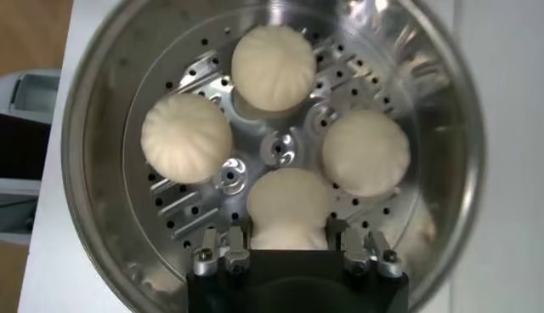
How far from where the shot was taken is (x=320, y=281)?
138mm

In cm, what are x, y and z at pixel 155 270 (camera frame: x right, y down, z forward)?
(-9.7, 9.2, 22.6)

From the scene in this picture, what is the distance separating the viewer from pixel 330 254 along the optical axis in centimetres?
16.3

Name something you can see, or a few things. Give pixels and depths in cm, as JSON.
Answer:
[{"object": "held baozi", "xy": [289, 199], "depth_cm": 22.3}, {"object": "steamer", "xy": [94, 170], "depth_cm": 20.4}]

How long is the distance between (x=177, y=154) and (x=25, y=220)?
1.000 m

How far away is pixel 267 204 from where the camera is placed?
22.4cm

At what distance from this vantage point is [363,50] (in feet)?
0.869

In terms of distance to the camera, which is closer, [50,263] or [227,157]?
[227,157]

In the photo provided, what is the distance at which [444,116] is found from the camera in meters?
0.219

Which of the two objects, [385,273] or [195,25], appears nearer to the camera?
[385,273]

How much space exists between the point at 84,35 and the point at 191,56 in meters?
0.263

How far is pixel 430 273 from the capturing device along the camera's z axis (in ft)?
0.627

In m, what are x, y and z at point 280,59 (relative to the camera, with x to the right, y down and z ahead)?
(0.004, -0.079, 0.225)

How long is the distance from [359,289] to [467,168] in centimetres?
12.9

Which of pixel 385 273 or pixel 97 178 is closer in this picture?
pixel 385 273

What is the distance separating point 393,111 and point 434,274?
14.1 centimetres

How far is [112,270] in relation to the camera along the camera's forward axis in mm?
177

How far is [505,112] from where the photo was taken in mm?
361
